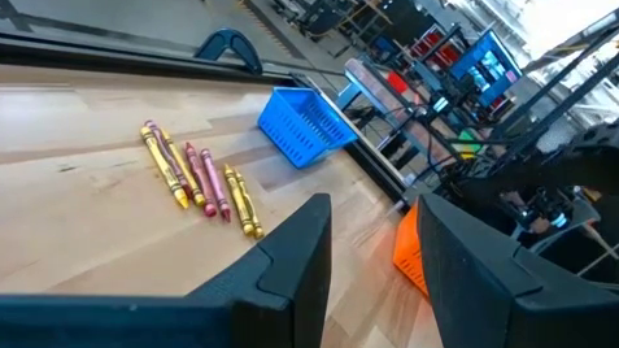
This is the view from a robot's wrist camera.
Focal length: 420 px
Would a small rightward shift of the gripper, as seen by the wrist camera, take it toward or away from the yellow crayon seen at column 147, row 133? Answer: Away from
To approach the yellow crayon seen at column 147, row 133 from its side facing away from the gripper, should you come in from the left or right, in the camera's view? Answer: Left
